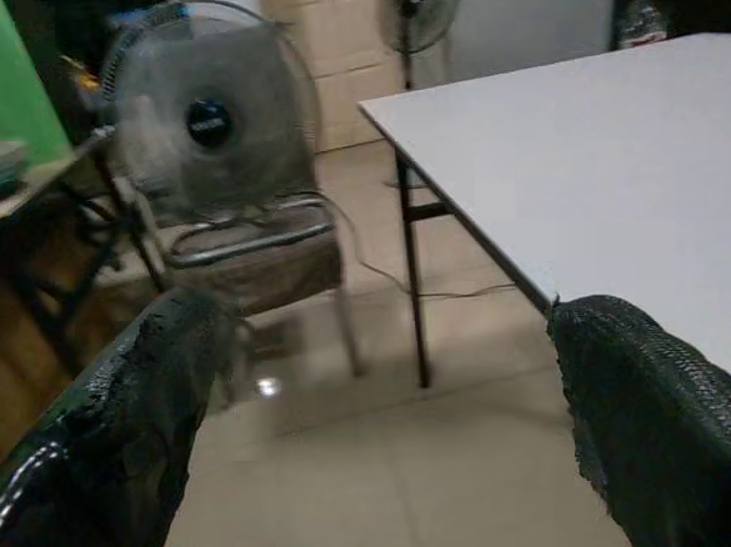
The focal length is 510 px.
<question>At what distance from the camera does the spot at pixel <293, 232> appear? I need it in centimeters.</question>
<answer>104.1 cm.</answer>
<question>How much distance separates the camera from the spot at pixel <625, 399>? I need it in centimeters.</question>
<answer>7.6 cm.</answer>
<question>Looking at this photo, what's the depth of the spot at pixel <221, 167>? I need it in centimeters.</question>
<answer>102.2 cm.</answer>
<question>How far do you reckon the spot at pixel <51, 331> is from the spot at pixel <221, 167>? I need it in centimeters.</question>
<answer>43.4 cm.</answer>
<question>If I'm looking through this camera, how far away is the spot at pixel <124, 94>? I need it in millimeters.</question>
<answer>955 mm.</answer>
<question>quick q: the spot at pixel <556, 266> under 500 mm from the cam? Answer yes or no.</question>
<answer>Yes.</answer>
